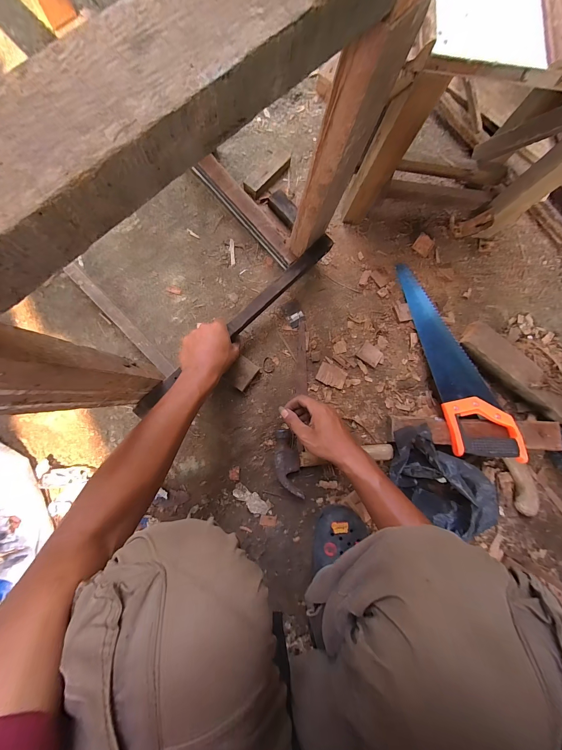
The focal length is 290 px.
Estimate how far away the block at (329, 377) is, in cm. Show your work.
Edges: (318, 369), (345, 382)
True size ≈ 6.0 cm
Apparent size = √((345 - 318)² + (382 - 369)²) = 30 px
Depth = focal length × true size / apparent size = 290 × 6.0 / 30 = 58.0 cm
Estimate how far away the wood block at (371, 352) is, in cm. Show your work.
Edges: (361, 346), (382, 363)
True size ≈ 5.5 cm
Apparent size = √((382 - 361)² + (363 - 346)²) = 27 px
Depth = focal length × true size / apparent size = 290 × 5.5 / 27 = 59.1 cm
